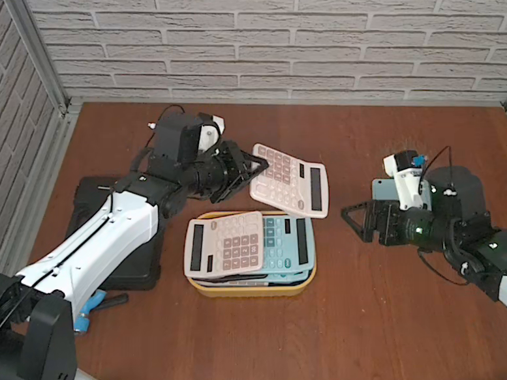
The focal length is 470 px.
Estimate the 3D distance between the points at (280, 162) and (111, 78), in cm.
58.9
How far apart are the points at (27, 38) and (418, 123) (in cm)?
95.4
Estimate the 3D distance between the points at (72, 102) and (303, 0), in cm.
66.6
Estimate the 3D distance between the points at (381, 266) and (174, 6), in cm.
71.3
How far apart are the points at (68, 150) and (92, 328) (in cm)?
45.5
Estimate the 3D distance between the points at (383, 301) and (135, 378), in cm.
47.2
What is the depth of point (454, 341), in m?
0.856
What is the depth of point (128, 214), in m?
0.571
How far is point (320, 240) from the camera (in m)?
0.970
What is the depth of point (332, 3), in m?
1.049
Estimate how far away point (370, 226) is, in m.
0.714
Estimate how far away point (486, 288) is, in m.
0.589
